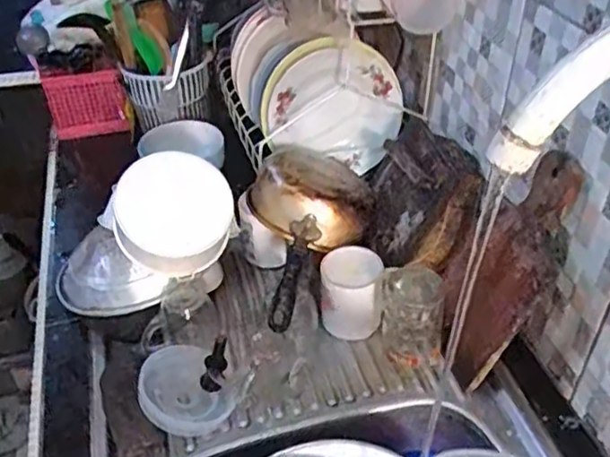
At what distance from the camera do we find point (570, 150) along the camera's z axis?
659mm

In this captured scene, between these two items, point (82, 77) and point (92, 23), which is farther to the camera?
point (82, 77)

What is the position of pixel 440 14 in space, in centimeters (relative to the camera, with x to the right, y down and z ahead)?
(18.8, -29.6, 87.5)

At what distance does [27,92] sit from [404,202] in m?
0.922

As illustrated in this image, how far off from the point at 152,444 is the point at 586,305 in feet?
1.672

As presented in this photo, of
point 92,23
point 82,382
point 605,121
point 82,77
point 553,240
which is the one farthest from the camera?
point 82,77

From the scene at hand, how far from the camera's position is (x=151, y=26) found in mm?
1130

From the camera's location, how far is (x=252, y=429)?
29.74 inches

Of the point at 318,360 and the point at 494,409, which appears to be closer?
the point at 494,409

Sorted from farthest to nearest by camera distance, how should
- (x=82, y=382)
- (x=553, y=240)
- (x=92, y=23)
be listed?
(x=92, y=23)
(x=82, y=382)
(x=553, y=240)

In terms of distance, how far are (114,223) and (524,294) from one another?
21.68 inches

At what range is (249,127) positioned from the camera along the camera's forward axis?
3.534 feet

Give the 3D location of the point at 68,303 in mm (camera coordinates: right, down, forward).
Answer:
(-342, 108, 915)

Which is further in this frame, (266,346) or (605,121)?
(266,346)

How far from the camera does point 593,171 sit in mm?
636

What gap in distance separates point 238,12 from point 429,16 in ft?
1.552

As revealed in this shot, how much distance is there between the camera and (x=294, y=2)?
93.7 cm

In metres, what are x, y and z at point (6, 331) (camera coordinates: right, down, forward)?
(-0.874, 0.301, 1.855)

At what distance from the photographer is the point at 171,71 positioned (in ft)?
3.762

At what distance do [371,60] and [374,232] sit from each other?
0.260 meters

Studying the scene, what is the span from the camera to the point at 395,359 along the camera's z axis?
79.3cm

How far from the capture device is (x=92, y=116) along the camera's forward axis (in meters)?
1.325

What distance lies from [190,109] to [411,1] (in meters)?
0.532
